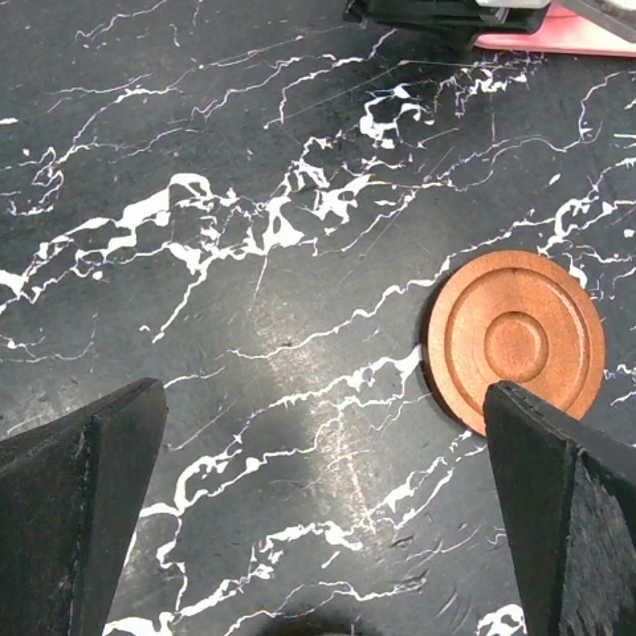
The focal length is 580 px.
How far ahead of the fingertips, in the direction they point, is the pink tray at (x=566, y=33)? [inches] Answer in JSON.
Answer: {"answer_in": 11.3}
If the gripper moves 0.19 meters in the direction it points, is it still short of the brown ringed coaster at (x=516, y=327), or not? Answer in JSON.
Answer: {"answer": false}
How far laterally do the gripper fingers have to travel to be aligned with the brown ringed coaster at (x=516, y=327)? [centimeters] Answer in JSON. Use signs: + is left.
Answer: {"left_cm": -10.4}
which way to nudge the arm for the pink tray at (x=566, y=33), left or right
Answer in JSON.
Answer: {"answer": "right"}
